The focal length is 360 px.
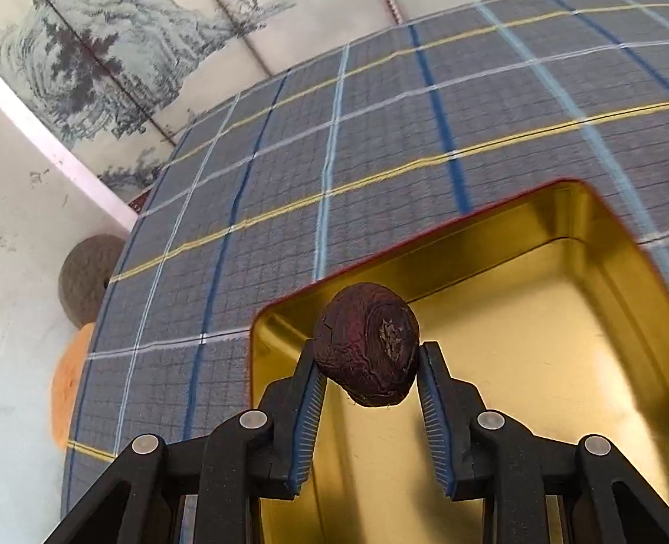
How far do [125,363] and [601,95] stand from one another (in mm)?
486

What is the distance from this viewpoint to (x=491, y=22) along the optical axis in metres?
0.34

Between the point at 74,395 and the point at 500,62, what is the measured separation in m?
0.98

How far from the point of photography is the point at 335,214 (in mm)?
268

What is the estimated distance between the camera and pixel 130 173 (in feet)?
4.55

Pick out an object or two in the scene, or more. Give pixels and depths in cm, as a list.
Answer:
- gold tin (656, 328): 10.2 cm
- dark wrinkled fruit (367, 344): 10.0 cm
- plaid table (367, 122): 31.8 cm

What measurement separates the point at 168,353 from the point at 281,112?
0.31 meters

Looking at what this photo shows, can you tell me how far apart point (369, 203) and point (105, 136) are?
57.05 inches

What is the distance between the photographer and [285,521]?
132 millimetres

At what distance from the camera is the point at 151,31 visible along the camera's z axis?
2.843 ft

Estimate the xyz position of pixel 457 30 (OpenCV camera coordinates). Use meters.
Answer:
(0.145, -0.296, 0.354)

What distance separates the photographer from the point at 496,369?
15.5 cm

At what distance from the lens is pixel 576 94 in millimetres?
216

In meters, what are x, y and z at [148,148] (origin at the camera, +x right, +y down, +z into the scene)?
(-0.767, -0.485, 1.279)

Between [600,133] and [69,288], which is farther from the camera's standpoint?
[69,288]

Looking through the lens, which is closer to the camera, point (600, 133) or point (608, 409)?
point (608, 409)

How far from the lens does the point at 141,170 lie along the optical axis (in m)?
1.37
